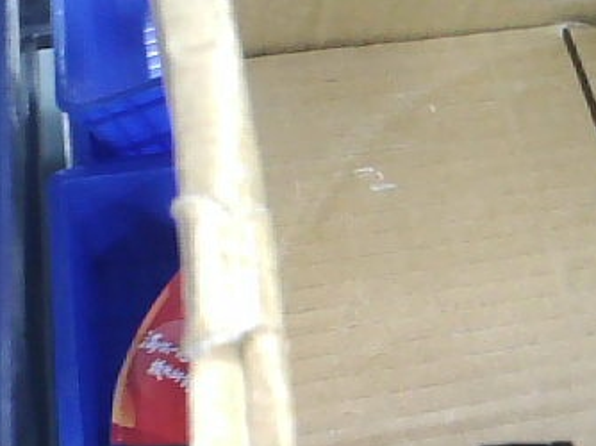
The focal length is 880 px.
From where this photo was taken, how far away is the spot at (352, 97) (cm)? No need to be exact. Roughly 33 centimetres.
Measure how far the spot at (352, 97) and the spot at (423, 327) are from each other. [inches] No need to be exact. Roughly 4 inches.
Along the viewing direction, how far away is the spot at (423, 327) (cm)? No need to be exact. Roughly 29 centimetres.
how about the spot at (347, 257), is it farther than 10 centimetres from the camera Yes.
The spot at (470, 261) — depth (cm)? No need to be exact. Roughly 30 centimetres.
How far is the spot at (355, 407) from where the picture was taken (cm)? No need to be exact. Roughly 28 centimetres.
